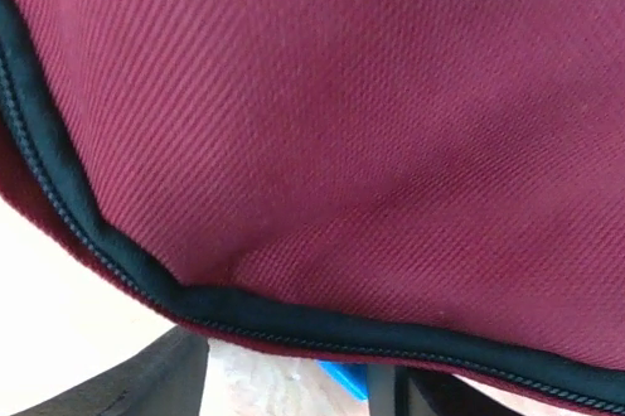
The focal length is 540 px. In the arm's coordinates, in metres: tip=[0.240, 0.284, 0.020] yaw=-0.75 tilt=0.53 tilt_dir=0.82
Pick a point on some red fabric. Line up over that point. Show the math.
Red fabric: pixel (505, 150)
Going straight down, the gripper lands at: (285, 326)
Error right in the image ≈ 0.038 m
Error up in the image ≈ 0.056 m
Image right, in the arm's axes = (cos(yaw), sin(yaw)) = (cos(-0.75), sin(-0.75)) = (0.732, -0.682)
Image up, in the arm's axes = (-sin(yaw), cos(yaw)) = (0.682, 0.732)
Move = error right * image right + error up * image up = 0.038 * (0.732, -0.682) + 0.056 * (0.682, 0.732) = (0.066, 0.015) m
Goal = tip + move = (0.240, 0.284) + (0.066, 0.015) = (0.306, 0.299) m
Distance to move = sqrt(0.066^2 + 0.015^2) = 0.068 m
Lined up before moving (within 0.02 m)? 0.068 >= 0.02, so no
